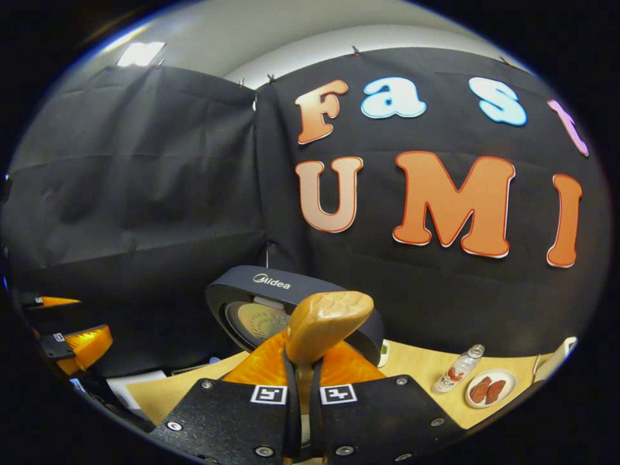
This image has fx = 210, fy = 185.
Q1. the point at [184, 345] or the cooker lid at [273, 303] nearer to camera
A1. That's the cooker lid at [273, 303].

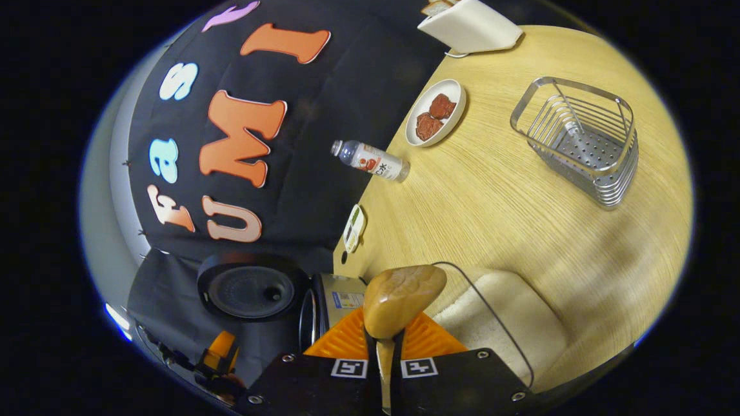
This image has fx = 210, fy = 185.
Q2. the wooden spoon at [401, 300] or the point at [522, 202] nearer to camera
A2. That's the wooden spoon at [401, 300].

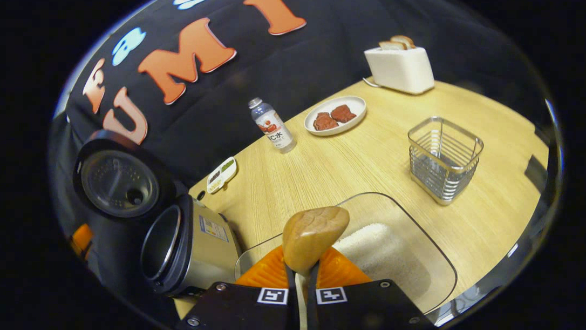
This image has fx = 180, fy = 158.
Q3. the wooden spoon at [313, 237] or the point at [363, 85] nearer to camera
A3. That's the wooden spoon at [313, 237].

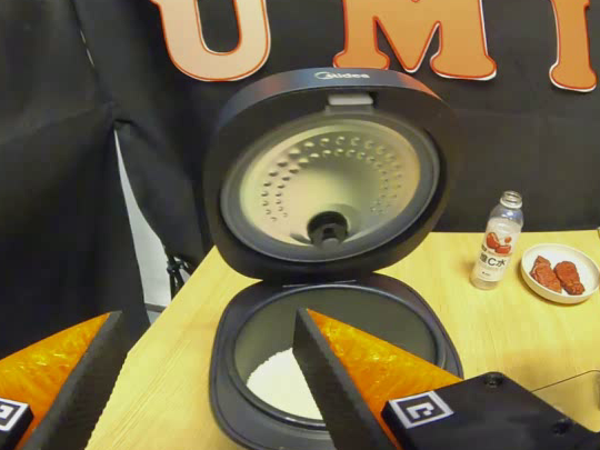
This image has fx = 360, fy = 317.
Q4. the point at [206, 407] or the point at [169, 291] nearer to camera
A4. That's the point at [206, 407].

